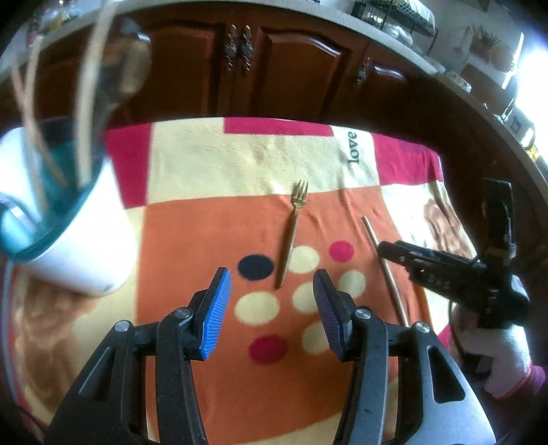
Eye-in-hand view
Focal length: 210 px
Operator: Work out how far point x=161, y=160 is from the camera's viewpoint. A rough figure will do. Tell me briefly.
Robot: Depth: 23 cm.
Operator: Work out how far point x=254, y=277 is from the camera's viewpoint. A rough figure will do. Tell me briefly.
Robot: Depth: 20 cm.
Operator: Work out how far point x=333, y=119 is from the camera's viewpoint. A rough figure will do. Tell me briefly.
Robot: Depth: 72 cm.
